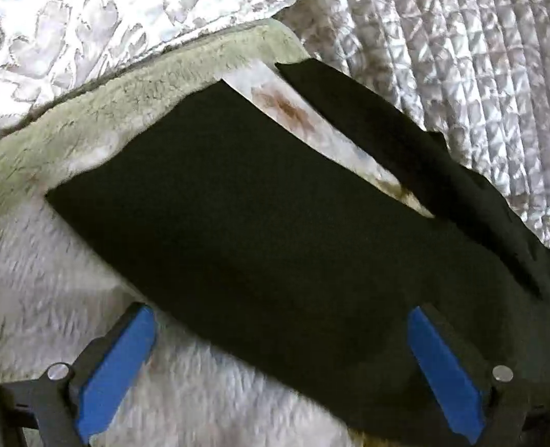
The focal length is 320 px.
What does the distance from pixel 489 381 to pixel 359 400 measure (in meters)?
0.074

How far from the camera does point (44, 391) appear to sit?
0.179ft

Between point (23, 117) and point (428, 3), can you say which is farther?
point (428, 3)

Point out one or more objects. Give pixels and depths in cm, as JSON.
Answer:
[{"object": "fluffy cream blanket", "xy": [29, 272], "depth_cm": 9.2}, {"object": "quilted silver bedspread", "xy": [489, 41], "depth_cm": 31.4}]

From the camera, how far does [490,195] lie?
0.335 metres

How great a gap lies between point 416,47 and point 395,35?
3.3 cm

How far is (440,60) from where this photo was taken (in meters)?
0.342

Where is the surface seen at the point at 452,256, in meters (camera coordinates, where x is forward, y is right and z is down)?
(0.215, 0.136, 0.027)

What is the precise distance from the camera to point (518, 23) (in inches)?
11.18

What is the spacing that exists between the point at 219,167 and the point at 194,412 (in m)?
0.118

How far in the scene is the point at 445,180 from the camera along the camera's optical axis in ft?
0.852

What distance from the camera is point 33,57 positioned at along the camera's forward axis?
4.39 inches

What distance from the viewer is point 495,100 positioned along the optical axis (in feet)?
1.150

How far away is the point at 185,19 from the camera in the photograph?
0.213 metres

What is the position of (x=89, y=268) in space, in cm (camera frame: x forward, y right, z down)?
(10.6, -7.1, 1.8)

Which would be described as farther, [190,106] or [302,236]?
[190,106]

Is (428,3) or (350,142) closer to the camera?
(350,142)

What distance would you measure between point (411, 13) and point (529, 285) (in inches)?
14.33
